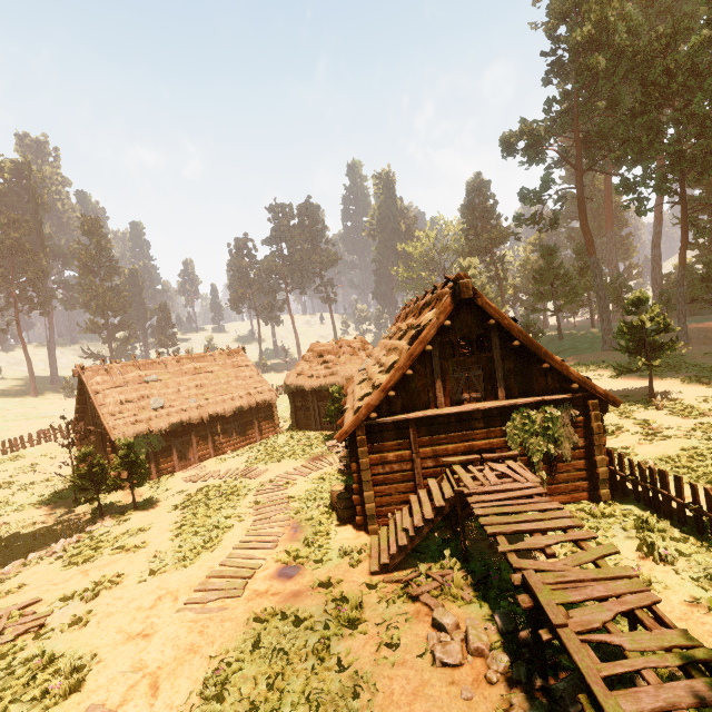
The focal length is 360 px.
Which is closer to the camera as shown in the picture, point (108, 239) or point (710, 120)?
point (710, 120)

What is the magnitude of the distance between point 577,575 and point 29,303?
80.2 metres

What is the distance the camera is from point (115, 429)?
854 inches

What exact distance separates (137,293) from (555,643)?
3615 inches

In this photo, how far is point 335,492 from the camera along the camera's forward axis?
526 inches

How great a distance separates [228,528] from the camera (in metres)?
13.4

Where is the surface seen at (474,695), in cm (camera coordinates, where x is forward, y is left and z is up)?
(578, -192, -552)

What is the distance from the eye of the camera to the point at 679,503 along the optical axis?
944cm

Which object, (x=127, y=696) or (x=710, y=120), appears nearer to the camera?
(x=127, y=696)

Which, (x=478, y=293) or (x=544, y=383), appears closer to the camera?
(x=478, y=293)

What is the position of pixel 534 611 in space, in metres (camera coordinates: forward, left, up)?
(5.47, -2.74, -3.92)

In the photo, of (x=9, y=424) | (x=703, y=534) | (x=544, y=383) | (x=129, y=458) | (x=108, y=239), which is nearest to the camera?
(x=703, y=534)

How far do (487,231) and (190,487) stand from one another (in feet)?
172

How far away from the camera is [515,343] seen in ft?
37.7

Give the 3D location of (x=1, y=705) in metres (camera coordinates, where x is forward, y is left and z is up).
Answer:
(6.85, 6.82, -6.73)

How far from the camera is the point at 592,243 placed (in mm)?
33875

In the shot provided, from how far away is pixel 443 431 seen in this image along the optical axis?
11836 mm

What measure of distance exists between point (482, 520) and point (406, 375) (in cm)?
492

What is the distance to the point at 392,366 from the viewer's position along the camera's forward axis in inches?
486

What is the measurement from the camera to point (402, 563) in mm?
10070

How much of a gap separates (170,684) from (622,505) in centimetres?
1289

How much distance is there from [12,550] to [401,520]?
1957 centimetres

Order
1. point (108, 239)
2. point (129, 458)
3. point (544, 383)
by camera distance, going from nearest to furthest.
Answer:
point (544, 383) → point (129, 458) → point (108, 239)
